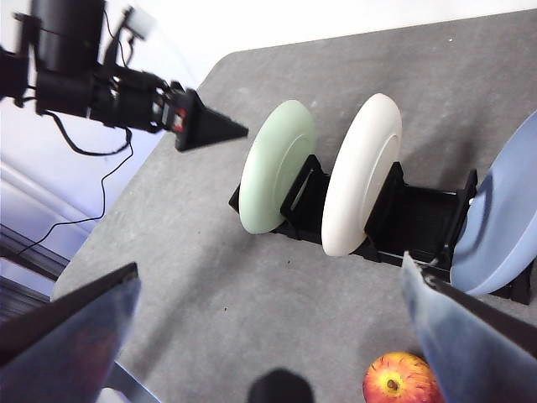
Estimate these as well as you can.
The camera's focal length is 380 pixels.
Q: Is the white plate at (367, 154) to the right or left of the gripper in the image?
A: right
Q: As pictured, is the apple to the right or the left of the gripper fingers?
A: right
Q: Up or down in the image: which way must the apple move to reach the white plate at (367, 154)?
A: up
